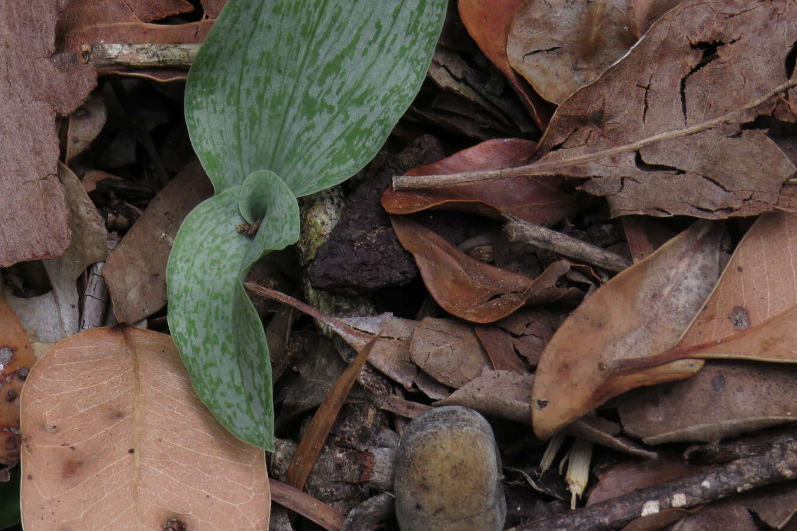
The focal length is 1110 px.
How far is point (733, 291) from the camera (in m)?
0.25
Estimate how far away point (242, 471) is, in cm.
24.9
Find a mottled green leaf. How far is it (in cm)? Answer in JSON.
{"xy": [331, 13], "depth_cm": 25.9}
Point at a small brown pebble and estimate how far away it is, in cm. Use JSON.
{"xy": [449, 478], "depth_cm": 23.4}
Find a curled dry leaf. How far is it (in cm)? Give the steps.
Location: (626, 328)
Opposite edges: (533, 421), (719, 234)
Size in pixels = sqrt((719 - 533)**2 + (421 - 234)**2) = 264 px
True size ~ 5.9 cm
Distance from the camera = focal length * true size / size in pixels = 1110 * 5.9 / 264 = 24.8 cm
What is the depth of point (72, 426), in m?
0.25
